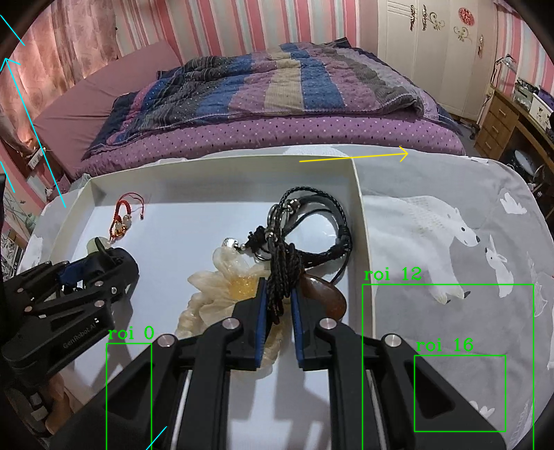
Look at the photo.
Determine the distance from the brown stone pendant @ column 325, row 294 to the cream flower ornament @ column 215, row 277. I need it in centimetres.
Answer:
Around 7.1cm.
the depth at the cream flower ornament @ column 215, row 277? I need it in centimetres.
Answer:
Around 12.8cm.
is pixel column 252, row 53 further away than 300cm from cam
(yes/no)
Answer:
No.
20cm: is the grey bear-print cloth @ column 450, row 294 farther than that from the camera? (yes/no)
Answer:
No.
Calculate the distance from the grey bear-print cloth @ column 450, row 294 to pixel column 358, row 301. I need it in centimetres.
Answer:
Around 8.6cm.
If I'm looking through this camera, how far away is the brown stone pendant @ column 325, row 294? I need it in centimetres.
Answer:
Around 12.8cm.
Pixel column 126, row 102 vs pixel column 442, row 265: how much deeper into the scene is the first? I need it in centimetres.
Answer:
Around 89.5cm.
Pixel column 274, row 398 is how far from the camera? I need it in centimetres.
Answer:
Around 10.4cm.
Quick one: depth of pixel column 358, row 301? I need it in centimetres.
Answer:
Around 12.4cm.
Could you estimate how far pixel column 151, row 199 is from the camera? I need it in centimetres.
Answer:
Around 20.6cm.
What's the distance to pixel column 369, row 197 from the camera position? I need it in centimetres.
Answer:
Around 18.2cm.
